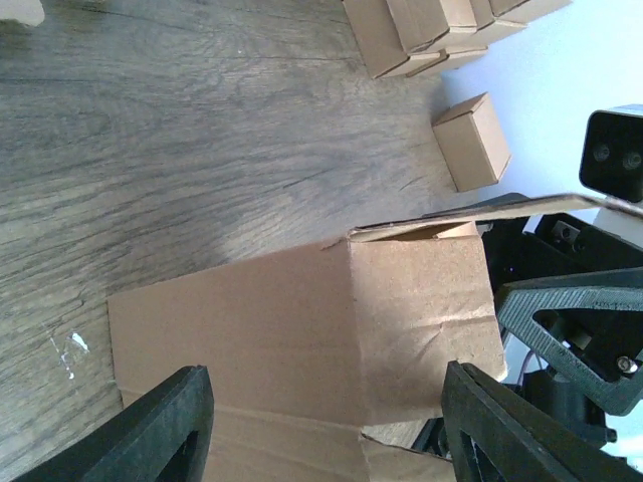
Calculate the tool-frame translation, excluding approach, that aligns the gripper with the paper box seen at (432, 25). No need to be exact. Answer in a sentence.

To line the gripper up with the paper box seen at (432, 25) in its own frame, it should move 11 centimetres right and 11 centimetres up.

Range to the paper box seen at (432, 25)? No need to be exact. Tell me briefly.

About 41 centimetres from the camera.

